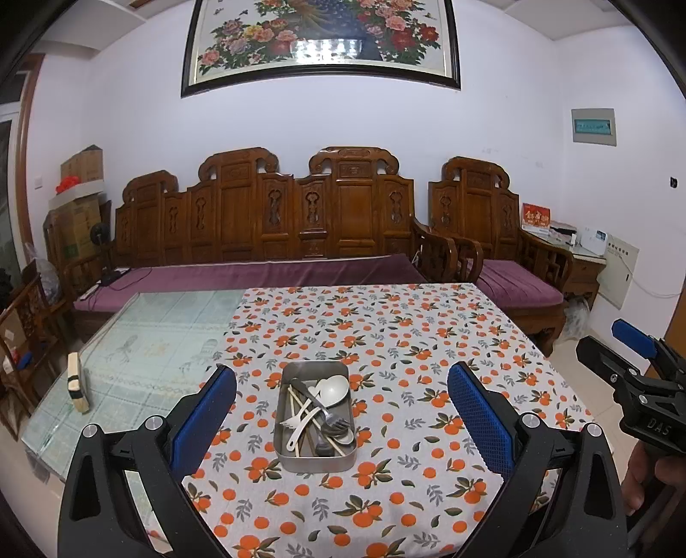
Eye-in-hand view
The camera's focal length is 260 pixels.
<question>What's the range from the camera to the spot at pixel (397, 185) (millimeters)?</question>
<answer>The spot at pixel (397, 185) sits about 1441 millimeters away.</answer>
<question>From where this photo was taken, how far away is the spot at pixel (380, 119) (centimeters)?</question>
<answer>131.8 centimeters or so.</answer>
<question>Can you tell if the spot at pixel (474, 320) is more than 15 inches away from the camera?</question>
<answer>Yes.</answer>
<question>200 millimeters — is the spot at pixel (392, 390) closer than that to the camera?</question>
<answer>No.</answer>
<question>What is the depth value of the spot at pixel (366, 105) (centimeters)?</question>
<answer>Its depth is about 127.8 centimeters.</answer>
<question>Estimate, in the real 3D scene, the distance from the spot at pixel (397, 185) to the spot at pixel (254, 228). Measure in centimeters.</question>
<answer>approx 87.6 centimeters</answer>
